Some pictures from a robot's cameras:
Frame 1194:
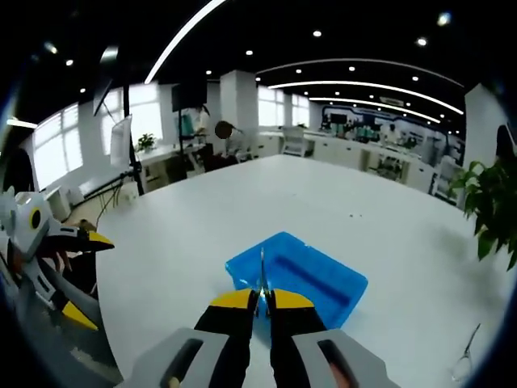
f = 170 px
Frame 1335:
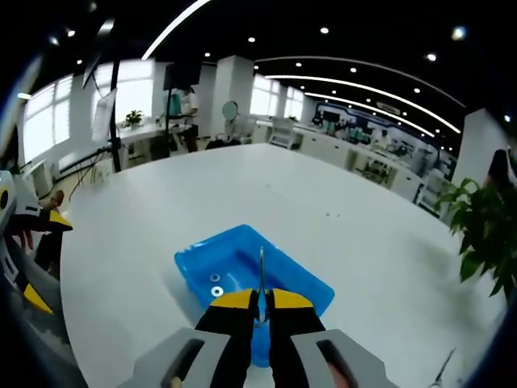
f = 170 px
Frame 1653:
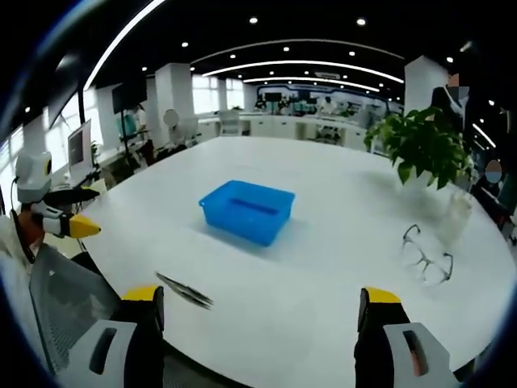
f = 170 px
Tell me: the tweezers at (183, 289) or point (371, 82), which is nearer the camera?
the tweezers at (183, 289)
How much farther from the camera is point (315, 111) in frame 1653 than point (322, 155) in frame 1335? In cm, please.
222 cm
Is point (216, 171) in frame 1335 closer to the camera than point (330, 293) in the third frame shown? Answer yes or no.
no
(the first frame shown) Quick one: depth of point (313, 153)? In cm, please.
284 cm
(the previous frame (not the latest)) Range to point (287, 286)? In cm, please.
22 cm
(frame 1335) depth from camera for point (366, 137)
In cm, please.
417 cm
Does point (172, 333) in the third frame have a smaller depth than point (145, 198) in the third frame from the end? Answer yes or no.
yes
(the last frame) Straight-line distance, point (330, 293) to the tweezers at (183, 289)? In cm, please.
22 cm
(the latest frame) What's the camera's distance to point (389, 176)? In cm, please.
59 cm
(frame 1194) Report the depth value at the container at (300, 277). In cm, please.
26 cm
